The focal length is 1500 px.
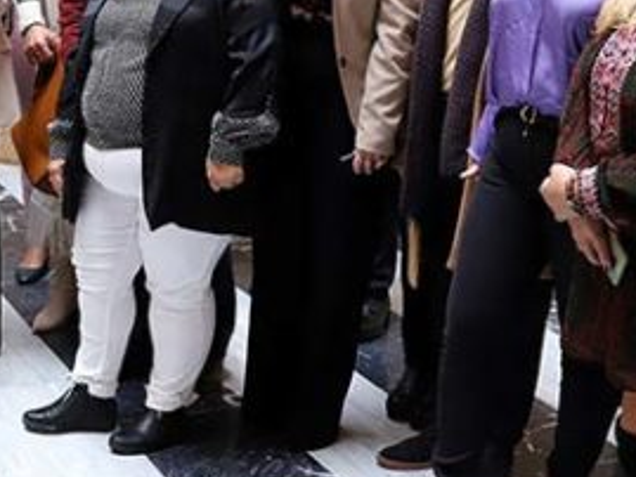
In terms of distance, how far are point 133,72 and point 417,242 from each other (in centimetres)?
80

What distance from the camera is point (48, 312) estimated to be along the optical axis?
471cm

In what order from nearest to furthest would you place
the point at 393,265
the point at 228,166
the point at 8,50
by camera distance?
the point at 228,166 < the point at 8,50 < the point at 393,265

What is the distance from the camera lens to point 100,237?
3.76 meters

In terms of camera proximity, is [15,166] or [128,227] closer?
[128,227]

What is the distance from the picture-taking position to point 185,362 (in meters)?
3.79

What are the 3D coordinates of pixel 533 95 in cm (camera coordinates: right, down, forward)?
(41, -28, 298)

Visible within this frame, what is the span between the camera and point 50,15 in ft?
14.8

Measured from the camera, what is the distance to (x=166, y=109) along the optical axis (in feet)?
11.5

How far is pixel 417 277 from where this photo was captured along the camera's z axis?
3.79m

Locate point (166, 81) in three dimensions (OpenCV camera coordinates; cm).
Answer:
(-35, -37, 349)

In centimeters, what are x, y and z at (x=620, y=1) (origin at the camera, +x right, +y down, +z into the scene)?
(53, -42, 272)

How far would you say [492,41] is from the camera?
310cm

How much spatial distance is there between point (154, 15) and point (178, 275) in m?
0.64

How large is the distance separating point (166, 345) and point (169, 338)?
0.02 meters

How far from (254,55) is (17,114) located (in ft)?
3.50

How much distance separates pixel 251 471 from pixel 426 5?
1.21m

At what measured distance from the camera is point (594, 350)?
2.80 metres

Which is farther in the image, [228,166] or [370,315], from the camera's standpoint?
[370,315]

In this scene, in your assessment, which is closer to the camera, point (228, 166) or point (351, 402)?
point (228, 166)

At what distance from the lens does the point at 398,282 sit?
5.40m

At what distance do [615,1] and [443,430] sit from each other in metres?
0.98

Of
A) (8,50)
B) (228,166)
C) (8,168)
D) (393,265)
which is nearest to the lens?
(228,166)
